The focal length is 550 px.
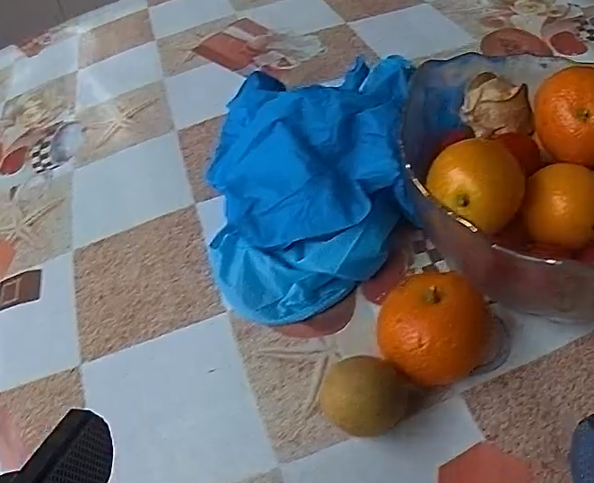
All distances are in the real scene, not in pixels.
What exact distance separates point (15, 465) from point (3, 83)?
0.337m

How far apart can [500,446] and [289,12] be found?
33.0 cm

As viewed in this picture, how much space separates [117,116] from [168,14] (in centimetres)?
13.9

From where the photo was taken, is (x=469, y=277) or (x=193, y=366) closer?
(x=469, y=277)

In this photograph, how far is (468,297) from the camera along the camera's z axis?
164mm

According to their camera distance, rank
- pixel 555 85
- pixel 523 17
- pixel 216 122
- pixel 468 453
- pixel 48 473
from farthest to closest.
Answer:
pixel 523 17, pixel 216 122, pixel 555 85, pixel 468 453, pixel 48 473

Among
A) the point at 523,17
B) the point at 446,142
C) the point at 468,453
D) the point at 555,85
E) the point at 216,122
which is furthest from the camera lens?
the point at 523,17

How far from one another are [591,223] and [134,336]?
0.177m

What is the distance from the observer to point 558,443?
0.154 meters

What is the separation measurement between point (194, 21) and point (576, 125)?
1.024 feet

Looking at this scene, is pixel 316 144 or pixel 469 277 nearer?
pixel 469 277

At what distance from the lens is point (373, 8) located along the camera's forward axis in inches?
14.45

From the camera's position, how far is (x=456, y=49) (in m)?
0.314

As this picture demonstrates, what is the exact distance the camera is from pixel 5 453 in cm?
18.3

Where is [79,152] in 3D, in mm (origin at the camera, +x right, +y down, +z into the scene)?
(-128, -53, 305)

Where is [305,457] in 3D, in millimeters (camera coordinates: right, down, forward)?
(2, 69, 168)

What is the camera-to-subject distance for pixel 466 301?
163 millimetres

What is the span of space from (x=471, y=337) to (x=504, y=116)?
0.309 ft

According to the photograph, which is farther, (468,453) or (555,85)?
(555,85)

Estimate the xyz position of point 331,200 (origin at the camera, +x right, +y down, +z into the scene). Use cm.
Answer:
(1.2, -1.5, 20.0)

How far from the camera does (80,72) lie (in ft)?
1.241

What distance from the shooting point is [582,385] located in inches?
6.51

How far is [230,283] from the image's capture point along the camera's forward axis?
0.210m
